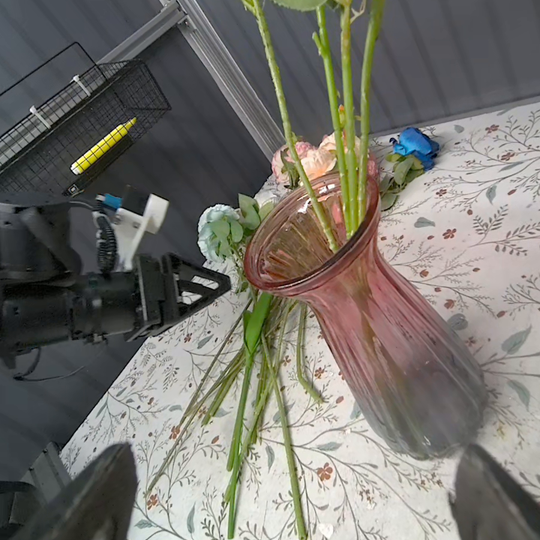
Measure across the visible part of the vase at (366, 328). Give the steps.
Real span ≈ 22.1 cm
Edges: (291, 193), (438, 456)
Span in pixels = √((438 − 291)² + (456 − 193)²) = 301 px
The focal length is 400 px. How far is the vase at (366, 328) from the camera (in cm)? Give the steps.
Depth = focal length × real span ÷ span in pixels = 400 × 22.1 ÷ 301 = 29.4 cm
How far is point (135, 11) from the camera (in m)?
0.794
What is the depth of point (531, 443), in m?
0.298
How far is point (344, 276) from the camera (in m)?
0.228
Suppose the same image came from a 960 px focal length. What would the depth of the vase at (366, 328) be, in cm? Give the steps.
Depth = focal length × real span ÷ span in pixels = 960 × 22.1 ÷ 301 = 70.5 cm
